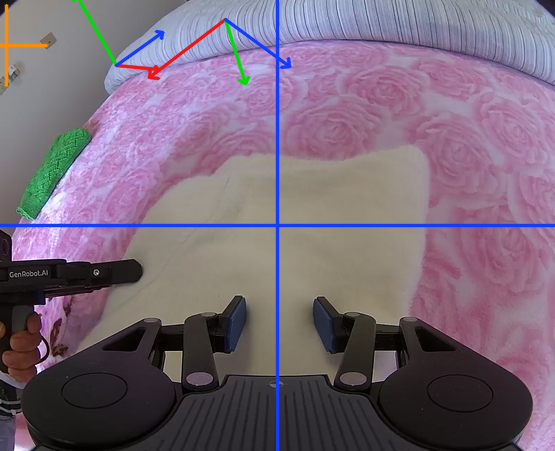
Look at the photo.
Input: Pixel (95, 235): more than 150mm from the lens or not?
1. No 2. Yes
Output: 2. Yes
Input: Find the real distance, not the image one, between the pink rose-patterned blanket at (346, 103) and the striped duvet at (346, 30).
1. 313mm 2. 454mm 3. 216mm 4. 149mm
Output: 3. 216mm
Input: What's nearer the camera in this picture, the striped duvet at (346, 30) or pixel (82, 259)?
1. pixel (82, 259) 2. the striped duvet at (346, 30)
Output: 1. pixel (82, 259)
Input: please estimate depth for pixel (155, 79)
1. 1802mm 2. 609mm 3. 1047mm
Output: 2. 609mm
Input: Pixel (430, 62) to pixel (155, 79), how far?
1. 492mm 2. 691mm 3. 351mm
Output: 2. 691mm
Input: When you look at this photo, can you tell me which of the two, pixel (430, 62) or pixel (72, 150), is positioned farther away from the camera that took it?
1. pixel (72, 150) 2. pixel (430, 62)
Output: 1. pixel (72, 150)
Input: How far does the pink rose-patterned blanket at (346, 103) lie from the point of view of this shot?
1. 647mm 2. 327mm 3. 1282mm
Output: 2. 327mm
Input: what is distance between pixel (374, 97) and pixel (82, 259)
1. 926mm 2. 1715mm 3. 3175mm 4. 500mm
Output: 4. 500mm
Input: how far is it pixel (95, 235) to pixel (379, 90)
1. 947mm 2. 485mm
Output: 2. 485mm
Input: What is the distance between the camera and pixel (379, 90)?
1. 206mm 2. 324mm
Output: 2. 324mm
